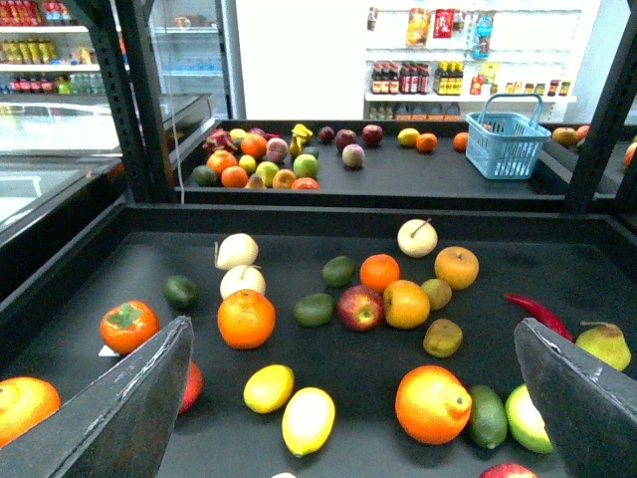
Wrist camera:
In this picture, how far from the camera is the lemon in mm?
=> 511 mm.
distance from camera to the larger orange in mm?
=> 502 mm.
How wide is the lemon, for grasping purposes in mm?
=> 69 mm.
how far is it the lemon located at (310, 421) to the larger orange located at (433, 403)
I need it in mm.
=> 160 mm.
